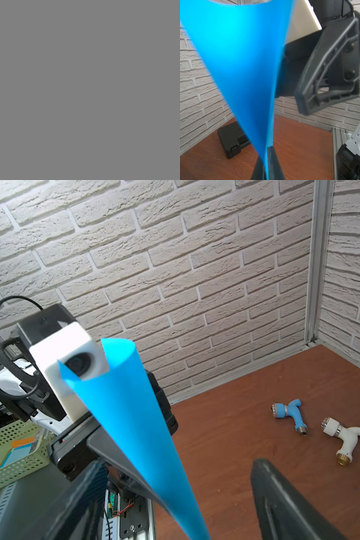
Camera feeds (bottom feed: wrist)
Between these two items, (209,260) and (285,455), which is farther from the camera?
(209,260)

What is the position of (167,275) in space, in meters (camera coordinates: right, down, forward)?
(-0.039, -0.237, 0.604)

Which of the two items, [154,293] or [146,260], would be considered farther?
[154,293]

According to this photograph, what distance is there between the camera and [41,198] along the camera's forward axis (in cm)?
46.2

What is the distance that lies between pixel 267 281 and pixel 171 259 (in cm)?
33.2

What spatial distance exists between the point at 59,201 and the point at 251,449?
2.440ft

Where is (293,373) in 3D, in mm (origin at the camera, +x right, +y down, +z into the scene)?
(385, 43, 687)

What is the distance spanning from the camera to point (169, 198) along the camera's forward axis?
508mm

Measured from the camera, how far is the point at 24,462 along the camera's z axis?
0.668 meters

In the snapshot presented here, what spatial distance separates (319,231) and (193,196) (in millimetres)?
398

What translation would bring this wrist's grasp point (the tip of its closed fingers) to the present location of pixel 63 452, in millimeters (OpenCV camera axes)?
(-92, 18, 63)

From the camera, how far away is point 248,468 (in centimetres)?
50.8

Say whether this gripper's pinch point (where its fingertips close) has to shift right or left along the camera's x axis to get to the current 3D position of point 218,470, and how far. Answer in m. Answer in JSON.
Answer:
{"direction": "right", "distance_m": 0.099}

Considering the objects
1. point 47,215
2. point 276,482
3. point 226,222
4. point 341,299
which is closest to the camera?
point 276,482

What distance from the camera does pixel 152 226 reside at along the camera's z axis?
53.4 cm

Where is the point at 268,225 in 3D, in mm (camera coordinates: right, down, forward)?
(260, -370, 587)

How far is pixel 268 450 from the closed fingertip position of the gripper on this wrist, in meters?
0.513

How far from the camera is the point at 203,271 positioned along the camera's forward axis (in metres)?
0.619

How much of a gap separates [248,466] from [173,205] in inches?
25.69

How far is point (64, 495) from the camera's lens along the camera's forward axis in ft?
0.231

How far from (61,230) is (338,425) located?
2.671 ft

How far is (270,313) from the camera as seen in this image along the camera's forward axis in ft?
2.425

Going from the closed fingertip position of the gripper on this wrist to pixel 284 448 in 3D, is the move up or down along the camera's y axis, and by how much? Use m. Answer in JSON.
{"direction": "down", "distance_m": 0.161}

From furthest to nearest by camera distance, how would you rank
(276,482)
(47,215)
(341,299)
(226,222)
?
(341,299) > (226,222) > (47,215) > (276,482)

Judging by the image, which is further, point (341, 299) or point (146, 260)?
point (341, 299)

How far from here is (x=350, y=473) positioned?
438 millimetres

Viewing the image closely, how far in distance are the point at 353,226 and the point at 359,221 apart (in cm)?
1.5
